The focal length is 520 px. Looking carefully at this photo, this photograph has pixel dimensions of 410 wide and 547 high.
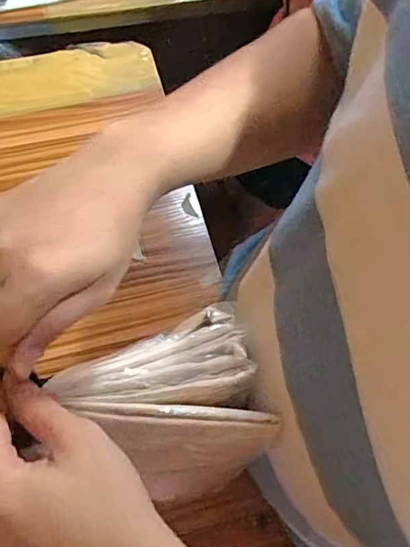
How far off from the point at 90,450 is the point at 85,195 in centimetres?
13.8

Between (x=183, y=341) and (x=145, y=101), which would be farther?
(x=145, y=101)

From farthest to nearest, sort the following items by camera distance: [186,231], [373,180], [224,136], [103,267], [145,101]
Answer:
[145,101] → [186,231] → [224,136] → [103,267] → [373,180]

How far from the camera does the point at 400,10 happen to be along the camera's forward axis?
9.38 inches

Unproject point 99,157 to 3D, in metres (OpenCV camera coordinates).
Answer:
(-0.064, -0.070, 0.303)

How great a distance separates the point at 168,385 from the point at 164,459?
5.9 cm

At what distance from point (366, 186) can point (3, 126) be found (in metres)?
0.528

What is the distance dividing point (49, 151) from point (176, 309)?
258 millimetres

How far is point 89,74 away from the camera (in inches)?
26.67

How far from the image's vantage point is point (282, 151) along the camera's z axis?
394mm

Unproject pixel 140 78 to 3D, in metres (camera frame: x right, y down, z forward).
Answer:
(-0.089, -0.266, 0.682)

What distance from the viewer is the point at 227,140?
13.42 inches

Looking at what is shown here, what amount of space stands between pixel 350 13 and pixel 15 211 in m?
0.247

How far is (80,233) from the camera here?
0.912ft

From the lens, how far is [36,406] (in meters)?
0.288

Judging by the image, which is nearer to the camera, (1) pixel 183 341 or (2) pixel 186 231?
(1) pixel 183 341

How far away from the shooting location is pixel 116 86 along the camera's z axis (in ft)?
2.209

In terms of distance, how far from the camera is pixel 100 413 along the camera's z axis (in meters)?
0.323

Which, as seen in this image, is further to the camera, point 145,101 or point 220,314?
point 145,101

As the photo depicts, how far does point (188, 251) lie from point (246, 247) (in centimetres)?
7.0

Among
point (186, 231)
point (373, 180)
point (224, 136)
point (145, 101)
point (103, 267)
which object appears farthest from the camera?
point (145, 101)

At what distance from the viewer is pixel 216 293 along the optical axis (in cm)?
57.8

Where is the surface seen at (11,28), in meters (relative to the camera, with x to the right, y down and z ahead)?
(-0.283, -0.357, 0.709)
